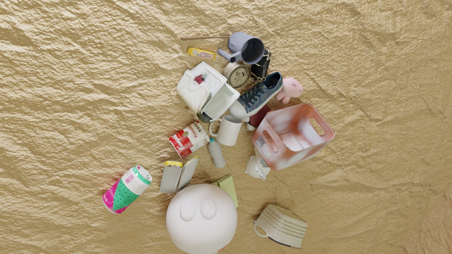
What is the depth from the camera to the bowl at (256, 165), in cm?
136.4
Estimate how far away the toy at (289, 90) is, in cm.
124.4
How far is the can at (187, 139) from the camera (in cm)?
112.4
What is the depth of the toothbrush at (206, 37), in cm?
101.6
